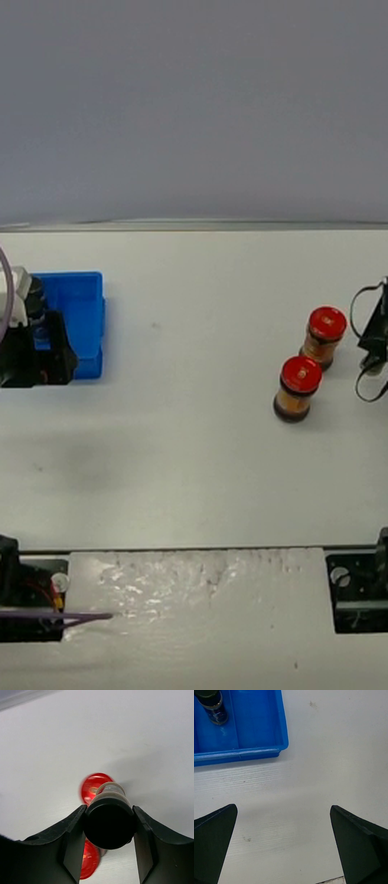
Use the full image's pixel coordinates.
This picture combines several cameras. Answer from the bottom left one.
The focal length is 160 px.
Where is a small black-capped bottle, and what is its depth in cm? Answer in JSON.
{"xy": [109, 821], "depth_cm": 11.8}
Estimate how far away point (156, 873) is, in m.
0.070
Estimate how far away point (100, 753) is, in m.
0.433
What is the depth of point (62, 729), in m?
0.461
